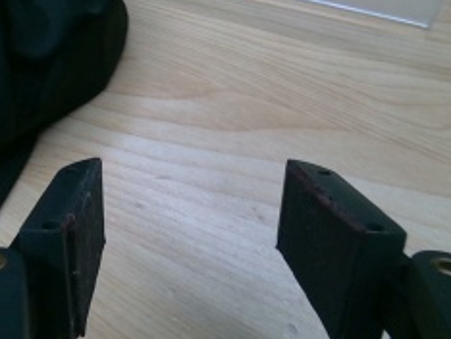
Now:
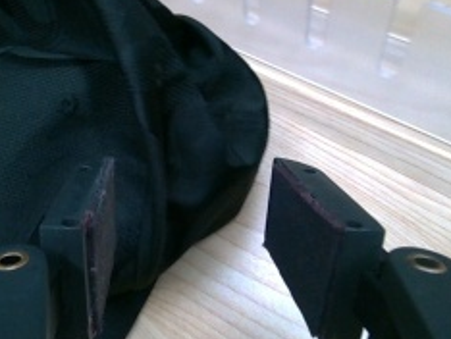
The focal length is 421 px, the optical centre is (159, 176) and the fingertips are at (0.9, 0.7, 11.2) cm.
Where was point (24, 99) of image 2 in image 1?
out of view
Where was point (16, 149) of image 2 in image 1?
out of view
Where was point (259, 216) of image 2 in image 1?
[134, 85]
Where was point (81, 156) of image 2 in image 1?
out of view
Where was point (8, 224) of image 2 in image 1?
out of view
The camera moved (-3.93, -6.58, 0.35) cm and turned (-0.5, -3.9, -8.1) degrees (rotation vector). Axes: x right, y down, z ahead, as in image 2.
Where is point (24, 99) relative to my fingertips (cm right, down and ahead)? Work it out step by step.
Same point in image 1: out of view, so can't triangulate
Depth ~ 16.2 cm
Right of the camera = (x - centre x) * depth / focal length = (24 - 159) * 16.2 / 421 = -5.2 cm
Down from the camera = (y - centre y) * depth / focal length = (99 - 176) * 16.2 / 421 = -3.0 cm
Offset = (right, down, depth) - fingertips = (-5.2, -3.0, 16.2) - (0.9, 0.7, 11.2) = (-6.1, -3.7, 5.0) cm
Would closing now pinch that exact spot? no
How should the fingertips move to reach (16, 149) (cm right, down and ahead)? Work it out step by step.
Same point in image 1: out of view, so can't triangulate
Depth ~ 15.8 cm
Right of the camera = (x - centre x) * depth / focal length = (16 - 159) * 15.8 / 421 = -5.4 cm
Down from the camera = (y - centre y) * depth / focal length = (149 - 176) * 15.8 / 421 = -1.0 cm
Offset = (right, down, depth) - fingertips = (-5.4, -1.0, 15.8) - (0.9, 0.7, 11.2) = (-6.3, -1.7, 4.6) cm
Would closing now pinch that exact spot? no
